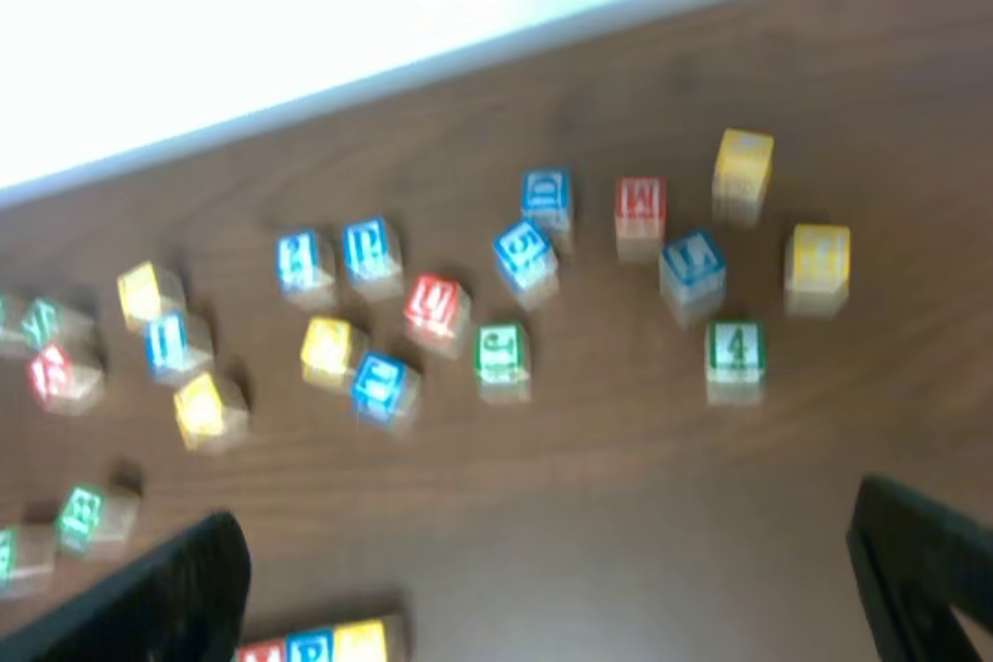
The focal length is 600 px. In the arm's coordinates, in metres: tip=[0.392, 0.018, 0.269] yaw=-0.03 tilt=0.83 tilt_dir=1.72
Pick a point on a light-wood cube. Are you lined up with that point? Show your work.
Light-wood cube: at (819, 245)
Where the gripper would land if lowered straight down: (620, 563)
Offset right in the image: about 0.126 m
Offset up in the image: about 0.174 m
Image right, in the arm's axes = (cos(yaw), sin(yaw)) = (cos(-0.03), sin(-0.03)) = (1.000, -0.030)
Image up, in the arm's axes = (-sin(yaw), cos(yaw)) = (0.030, 1.000)
Move = offset right * image right + offset up * image up = 0.126 * (1.000, -0.030) + 0.174 * (0.030, 1.000) = (0.131, 0.170) m
Target = tip + move = (0.392, 0.018) + (0.131, 0.170) = (0.523, 0.188) m
Distance to move = sqrt(0.131^2 + 0.170^2) = 0.215 m
Lined up (within 0.02 m)? 0.215 >= 0.02, so no
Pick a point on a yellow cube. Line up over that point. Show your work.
Yellow cube: at (745, 148)
Where the gripper would land if lowered straight down: (620, 563)
Offset right in the image: about 0.093 m
Offset up in the image: about 0.244 m
Image right, in the arm's axes = (cos(yaw), sin(yaw)) = (cos(-0.03), sin(-0.03)) = (1.000, -0.030)
Image up, in the arm's axes = (-sin(yaw), cos(yaw)) = (0.030, 1.000)
Move = offset right * image right + offset up * image up = 0.093 * (1.000, -0.030) + 0.244 * (0.030, 1.000) = (0.100, 0.241) m
Target = tip + move = (0.392, 0.018) + (0.100, 0.241) = (0.492, 0.259) m
Distance to move = sqrt(0.100^2 + 0.241^2) = 0.261 m
Lined up before the move (within 0.02 m)? 0.261 >= 0.02, so no
